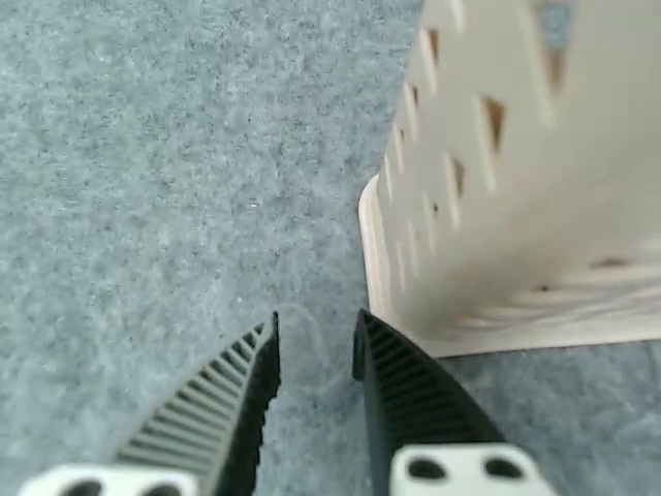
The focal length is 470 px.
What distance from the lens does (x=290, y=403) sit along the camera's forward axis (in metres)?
0.148

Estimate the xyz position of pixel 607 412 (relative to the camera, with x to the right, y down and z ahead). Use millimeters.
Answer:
(95, 56, 156)

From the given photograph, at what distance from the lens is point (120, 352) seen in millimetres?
153

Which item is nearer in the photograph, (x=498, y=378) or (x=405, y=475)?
(x=405, y=475)

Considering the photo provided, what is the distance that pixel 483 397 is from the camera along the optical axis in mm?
154

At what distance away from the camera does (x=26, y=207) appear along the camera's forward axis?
0.167 metres

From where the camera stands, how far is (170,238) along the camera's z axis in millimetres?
162

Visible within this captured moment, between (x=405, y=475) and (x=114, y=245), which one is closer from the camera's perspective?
(x=405, y=475)

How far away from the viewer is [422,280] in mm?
106

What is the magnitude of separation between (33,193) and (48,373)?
0.208 ft

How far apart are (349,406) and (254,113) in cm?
10.9

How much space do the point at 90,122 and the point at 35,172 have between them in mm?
26

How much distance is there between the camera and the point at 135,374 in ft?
0.491

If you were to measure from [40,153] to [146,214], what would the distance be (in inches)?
1.87

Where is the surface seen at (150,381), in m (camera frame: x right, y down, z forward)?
(-0.053, 0.044, 0.148)

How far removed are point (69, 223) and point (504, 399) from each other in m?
0.159

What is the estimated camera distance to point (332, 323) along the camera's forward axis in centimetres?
15.4

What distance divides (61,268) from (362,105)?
0.397 feet

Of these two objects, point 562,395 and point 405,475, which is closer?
point 405,475

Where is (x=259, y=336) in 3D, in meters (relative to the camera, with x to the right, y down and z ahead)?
(-0.015, 0.023, 0.114)

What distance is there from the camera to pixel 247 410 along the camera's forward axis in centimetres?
9.1
